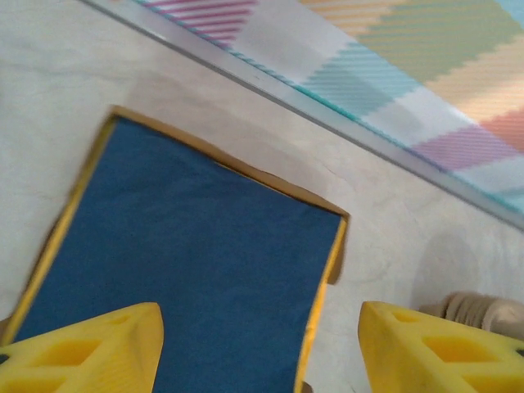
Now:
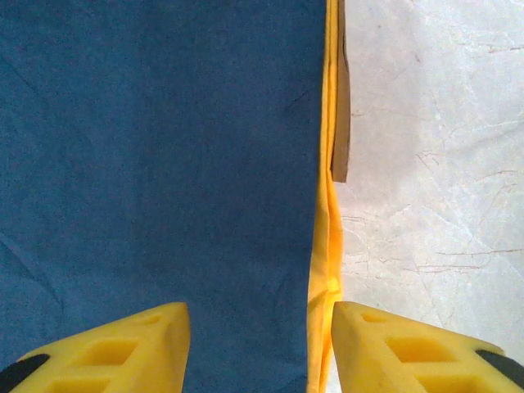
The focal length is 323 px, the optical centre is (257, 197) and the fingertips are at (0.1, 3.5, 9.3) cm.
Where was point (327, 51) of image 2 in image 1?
[336, 241]
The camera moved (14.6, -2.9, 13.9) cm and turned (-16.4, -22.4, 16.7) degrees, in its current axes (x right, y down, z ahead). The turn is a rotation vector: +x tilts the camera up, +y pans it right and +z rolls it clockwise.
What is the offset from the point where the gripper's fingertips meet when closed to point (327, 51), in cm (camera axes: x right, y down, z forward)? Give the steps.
In image 1: (336, 241)
Lens distortion: small
Corrected for the turn = (336, 241) rotated by (16.4, 22.4, -16.7) degrees = (491, 96)
Shift in x = 491 - 327 = 164 px
Pixels from centre = 491 - 257 = 234 px
Depth = (focal length * move right - pixels from centre * move ahead) / shift = (323 * 14.6 - 234 * 13.9) / 164 = (4715.8 - 3252.6) / 164 = 1463.2 / 164 = 8.9 cm
Right of the camera = (x - centre x) * depth / focal length = (327 - 257) * 8.9 / 323 = 1.9 cm
Down from the camera = (y - centre y) * depth / focal length = (51 - 197) * 8.9 / 323 = -4.0 cm
Offset = (right, down, depth) - fingertips = (1.9, -4.0, 8.9) - (0.1, 3.5, 9.3) = (1.8, -7.5, -0.4) cm
Between the fingers? no
